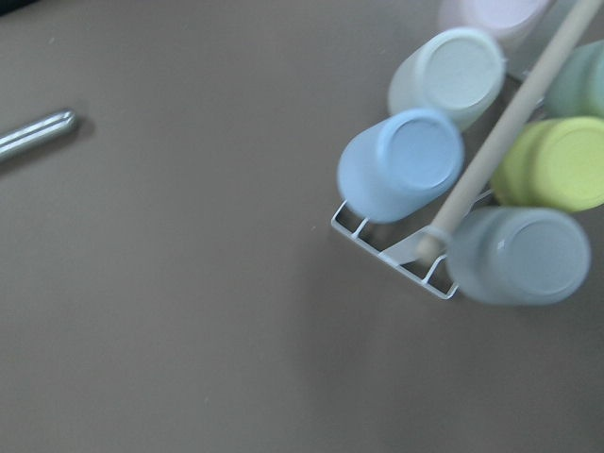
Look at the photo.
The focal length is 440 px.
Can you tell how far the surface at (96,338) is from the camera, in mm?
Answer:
roughly 423 mm
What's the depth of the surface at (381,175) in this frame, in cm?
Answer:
roughly 27.1 cm
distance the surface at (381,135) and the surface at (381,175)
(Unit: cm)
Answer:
roughly 2.5 cm
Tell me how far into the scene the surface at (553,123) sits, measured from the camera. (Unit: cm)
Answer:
roughly 28.2 cm
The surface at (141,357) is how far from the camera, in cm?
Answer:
roughly 41.9 cm
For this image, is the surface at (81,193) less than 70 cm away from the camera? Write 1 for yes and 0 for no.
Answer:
1
